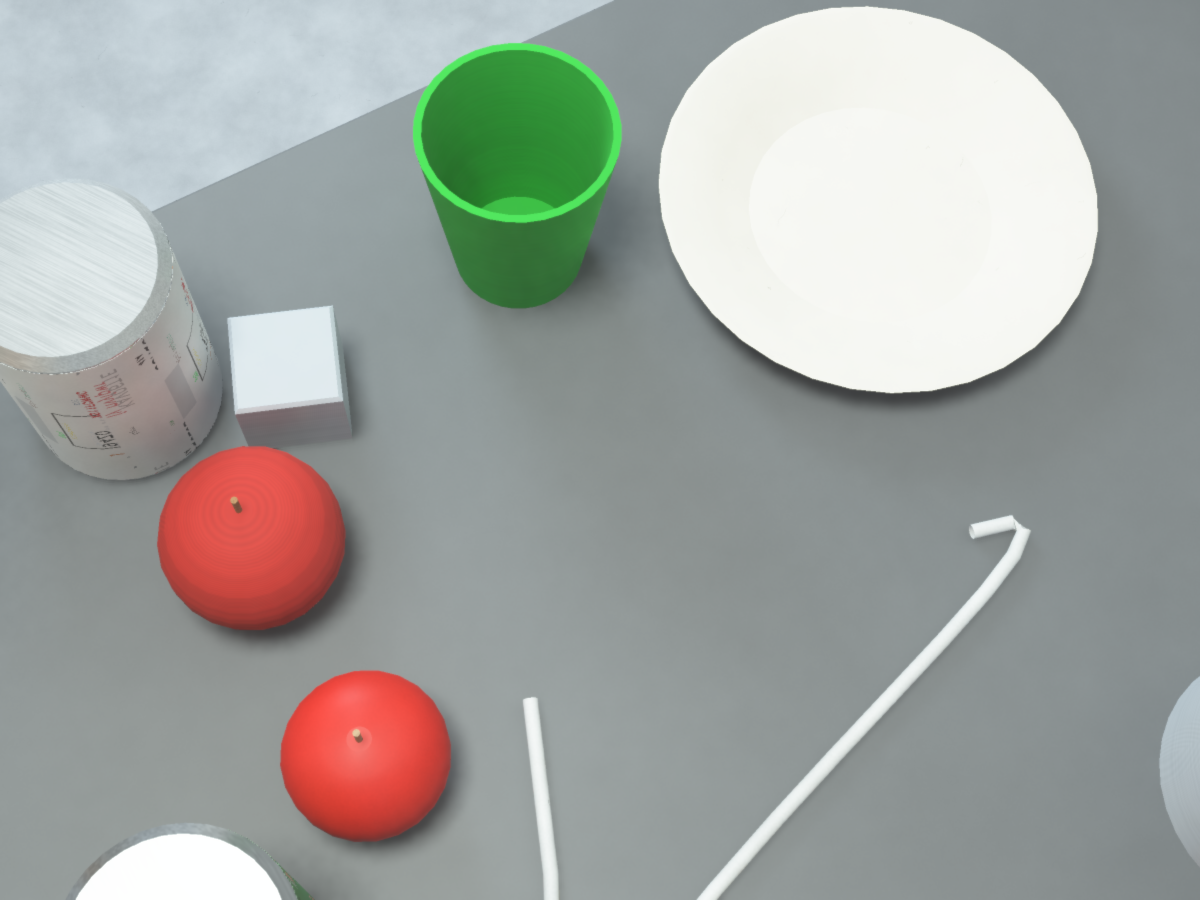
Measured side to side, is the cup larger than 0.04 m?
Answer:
yes
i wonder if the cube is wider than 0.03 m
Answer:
yes
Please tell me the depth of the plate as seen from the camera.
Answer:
0.704 m
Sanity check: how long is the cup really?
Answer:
0.102 m
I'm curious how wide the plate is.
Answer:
0.181 m
